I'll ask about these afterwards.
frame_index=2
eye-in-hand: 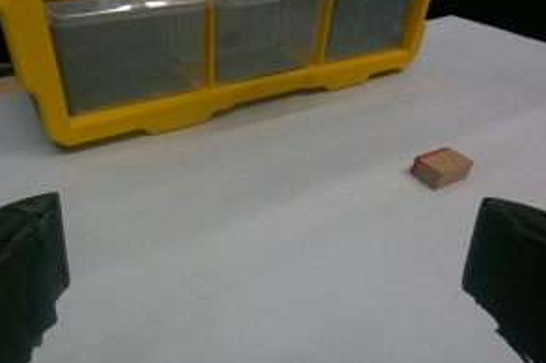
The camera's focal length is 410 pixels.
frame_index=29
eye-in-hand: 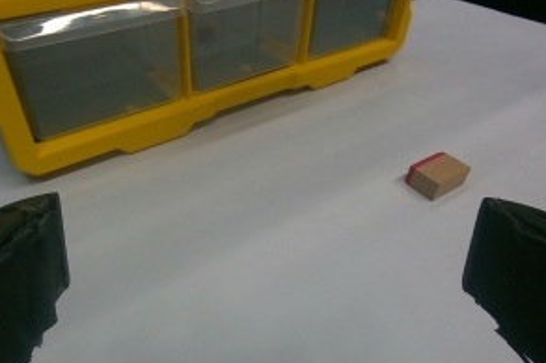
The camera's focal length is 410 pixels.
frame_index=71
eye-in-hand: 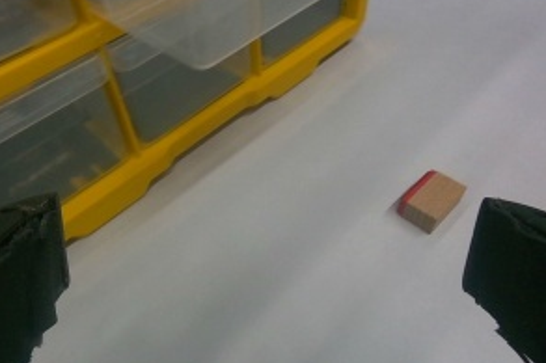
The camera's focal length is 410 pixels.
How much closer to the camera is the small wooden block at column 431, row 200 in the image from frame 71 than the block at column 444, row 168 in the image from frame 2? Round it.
0.04 m
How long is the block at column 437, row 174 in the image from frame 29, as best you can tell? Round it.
0.04 m
